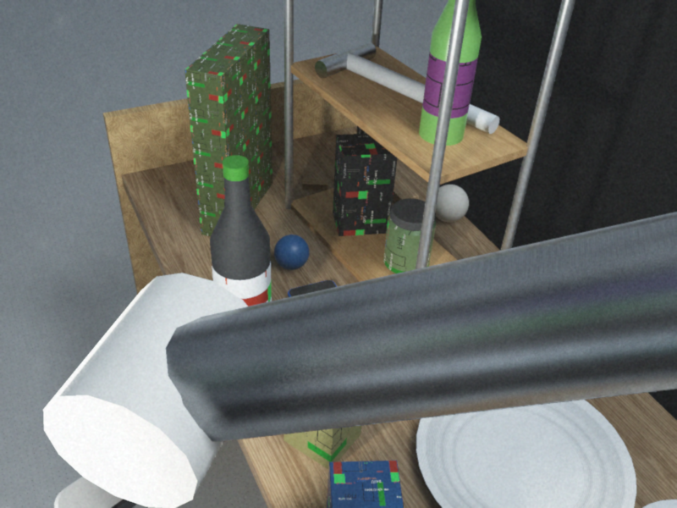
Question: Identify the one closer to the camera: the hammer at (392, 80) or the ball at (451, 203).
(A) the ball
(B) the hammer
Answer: B

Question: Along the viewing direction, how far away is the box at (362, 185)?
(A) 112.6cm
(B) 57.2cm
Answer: A

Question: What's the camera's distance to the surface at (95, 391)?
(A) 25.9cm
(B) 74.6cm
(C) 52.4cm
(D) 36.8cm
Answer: D

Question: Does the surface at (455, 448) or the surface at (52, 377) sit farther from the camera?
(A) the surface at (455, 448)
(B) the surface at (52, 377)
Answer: B

